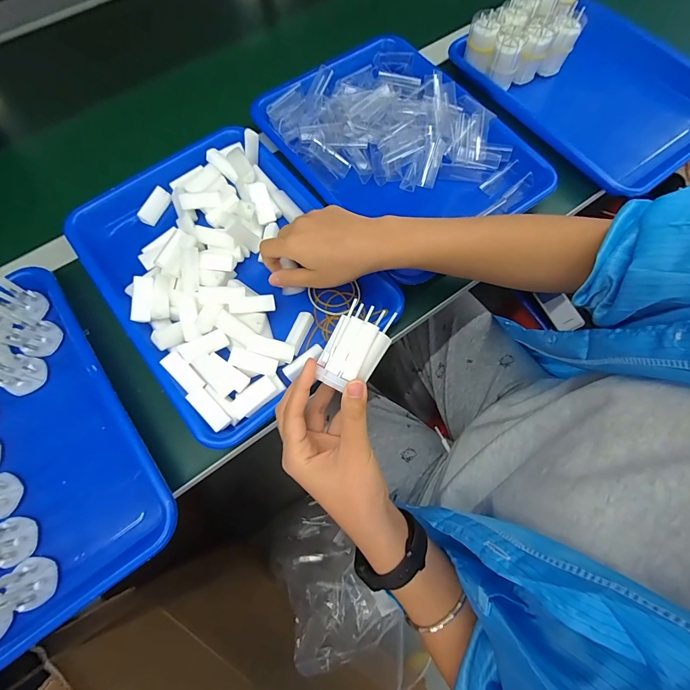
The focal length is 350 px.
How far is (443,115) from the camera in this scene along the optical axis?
1.459ft

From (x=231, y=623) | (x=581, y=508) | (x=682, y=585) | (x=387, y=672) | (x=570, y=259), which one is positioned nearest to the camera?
(x=682, y=585)

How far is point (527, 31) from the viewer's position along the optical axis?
444 millimetres

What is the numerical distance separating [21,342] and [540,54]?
69.9cm

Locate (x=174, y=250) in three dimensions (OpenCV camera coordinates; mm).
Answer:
(-188, -104, 390)

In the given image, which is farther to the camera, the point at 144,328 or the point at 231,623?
the point at 231,623

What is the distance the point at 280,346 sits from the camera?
1.152ft

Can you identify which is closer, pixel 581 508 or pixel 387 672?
pixel 581 508

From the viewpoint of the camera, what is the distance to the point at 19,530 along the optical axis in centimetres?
30.7

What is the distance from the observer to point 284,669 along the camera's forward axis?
522 millimetres

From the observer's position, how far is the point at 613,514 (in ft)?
0.697

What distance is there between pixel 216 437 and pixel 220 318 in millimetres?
113

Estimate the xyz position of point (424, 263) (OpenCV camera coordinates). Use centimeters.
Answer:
(7.5, -7.6, 33.1)

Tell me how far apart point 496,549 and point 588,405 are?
0.484 ft

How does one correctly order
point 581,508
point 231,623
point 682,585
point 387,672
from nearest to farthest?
point 682,585 → point 581,508 → point 231,623 → point 387,672

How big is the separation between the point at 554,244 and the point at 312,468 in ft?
0.905

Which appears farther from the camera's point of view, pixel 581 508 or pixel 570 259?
pixel 570 259

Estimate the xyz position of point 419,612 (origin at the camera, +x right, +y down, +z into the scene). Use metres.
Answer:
(0.060, 0.212, 0.282)

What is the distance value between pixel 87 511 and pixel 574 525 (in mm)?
413

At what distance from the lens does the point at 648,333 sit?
26.1 centimetres

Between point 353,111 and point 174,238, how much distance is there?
0.877 feet

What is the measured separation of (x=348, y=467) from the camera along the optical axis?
261mm

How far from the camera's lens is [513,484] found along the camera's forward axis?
1.007ft
